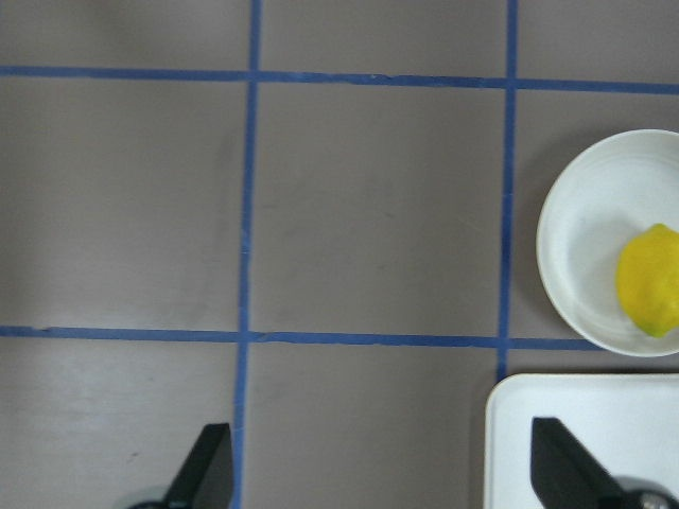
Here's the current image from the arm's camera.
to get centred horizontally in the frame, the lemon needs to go left.
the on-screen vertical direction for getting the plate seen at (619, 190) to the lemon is down
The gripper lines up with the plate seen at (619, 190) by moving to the right.
